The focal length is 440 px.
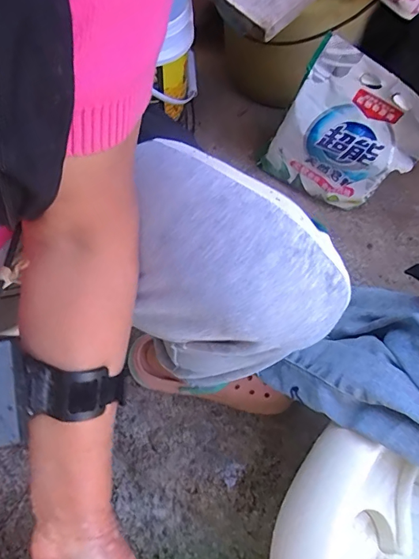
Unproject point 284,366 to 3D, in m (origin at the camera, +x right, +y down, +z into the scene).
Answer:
(0.088, 0.102, 0.528)

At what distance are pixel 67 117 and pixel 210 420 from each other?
57.8 centimetres

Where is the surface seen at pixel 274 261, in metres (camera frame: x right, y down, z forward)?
(0.040, -0.011, 0.273)

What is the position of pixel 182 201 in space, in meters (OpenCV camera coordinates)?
(-0.018, -0.054, 0.304)

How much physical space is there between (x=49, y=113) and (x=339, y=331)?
446 millimetres

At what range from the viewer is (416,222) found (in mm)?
819

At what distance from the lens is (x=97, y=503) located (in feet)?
1.055

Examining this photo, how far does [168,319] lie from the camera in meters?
0.332

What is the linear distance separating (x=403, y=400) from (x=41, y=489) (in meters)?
0.315

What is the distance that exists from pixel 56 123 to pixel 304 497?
43.1cm

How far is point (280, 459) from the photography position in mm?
672

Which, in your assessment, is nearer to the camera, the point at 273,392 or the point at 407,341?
the point at 407,341

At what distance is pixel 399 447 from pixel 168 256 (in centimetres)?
29.4

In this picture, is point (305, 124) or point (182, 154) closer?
point (182, 154)

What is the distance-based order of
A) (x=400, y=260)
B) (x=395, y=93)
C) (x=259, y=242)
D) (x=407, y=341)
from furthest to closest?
(x=400, y=260) → (x=395, y=93) → (x=407, y=341) → (x=259, y=242)

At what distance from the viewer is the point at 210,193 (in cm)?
30.0

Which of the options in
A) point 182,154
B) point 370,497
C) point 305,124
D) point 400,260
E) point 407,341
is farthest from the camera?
point 400,260

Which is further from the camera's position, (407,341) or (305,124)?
(305,124)

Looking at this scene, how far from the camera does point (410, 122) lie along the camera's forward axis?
65.2 cm

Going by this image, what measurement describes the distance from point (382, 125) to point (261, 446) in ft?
1.711

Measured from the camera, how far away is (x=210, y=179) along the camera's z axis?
0.307m

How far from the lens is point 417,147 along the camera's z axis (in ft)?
2.186

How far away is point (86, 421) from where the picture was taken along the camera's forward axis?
313mm
